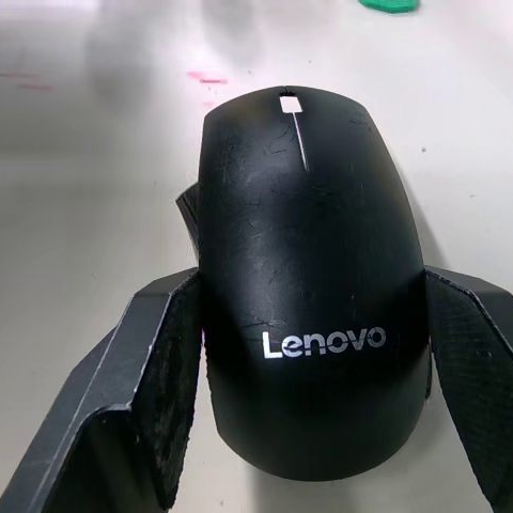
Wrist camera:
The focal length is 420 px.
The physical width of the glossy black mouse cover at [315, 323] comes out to 5 centimeters.
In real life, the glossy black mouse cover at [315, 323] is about 10 centimeters long.
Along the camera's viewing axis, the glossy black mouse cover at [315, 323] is 8 centimeters out.
